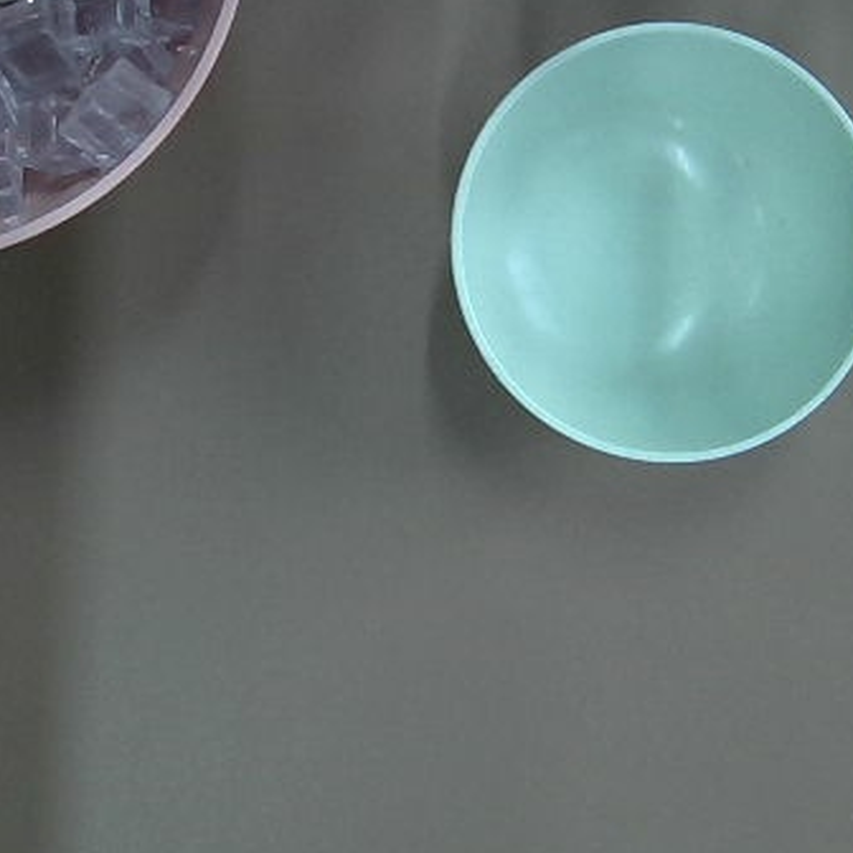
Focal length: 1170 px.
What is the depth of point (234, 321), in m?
0.41
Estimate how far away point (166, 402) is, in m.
0.41
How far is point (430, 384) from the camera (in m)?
0.41
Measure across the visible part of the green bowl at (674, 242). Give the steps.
True size ≈ 13.7 cm
Edge pixels: (670, 24), (670, 460)
Size in pixels = 460 − 24 = 436 px
